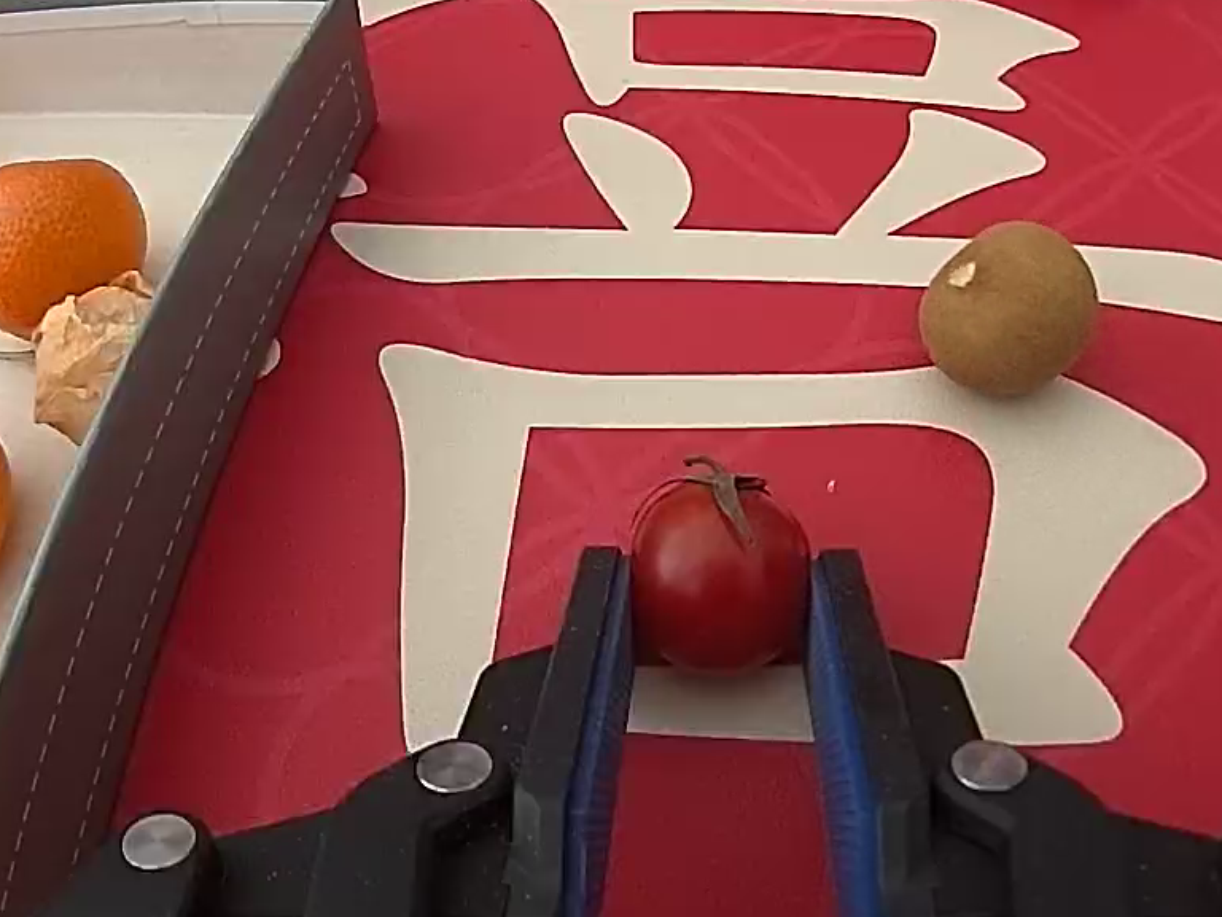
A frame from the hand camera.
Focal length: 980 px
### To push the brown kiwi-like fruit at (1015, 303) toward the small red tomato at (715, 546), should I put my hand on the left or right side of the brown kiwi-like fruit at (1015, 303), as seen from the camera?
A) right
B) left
A

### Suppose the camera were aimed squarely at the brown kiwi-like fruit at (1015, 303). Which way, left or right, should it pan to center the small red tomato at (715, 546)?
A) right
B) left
B

